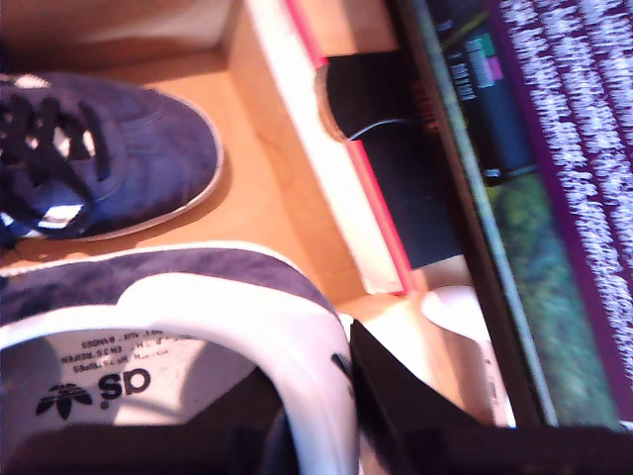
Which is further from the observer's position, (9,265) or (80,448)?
(9,265)

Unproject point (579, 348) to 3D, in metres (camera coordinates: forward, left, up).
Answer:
(0.214, -0.121, -0.053)

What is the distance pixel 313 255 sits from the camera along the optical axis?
32.4cm

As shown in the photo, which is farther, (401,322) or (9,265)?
(401,322)

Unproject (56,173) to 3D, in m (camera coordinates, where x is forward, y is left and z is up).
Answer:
(0.212, 0.125, 0.030)

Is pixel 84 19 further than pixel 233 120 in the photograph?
No

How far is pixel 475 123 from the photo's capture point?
0.764 ft

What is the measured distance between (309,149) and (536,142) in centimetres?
11.9

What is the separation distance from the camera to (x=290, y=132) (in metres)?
0.280

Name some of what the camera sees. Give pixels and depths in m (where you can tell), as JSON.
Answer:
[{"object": "box floor", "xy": [259, 188], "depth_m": 0.329}, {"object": "white insole", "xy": [129, 381]}]

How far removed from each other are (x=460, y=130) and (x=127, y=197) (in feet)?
0.602

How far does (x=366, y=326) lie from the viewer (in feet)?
1.135

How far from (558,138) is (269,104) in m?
0.172

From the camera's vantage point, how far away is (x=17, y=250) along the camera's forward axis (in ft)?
0.853

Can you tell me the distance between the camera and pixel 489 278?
0.796ft

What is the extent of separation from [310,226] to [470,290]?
140mm

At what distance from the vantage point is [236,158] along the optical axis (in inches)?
12.85

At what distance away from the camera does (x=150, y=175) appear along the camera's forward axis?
251mm
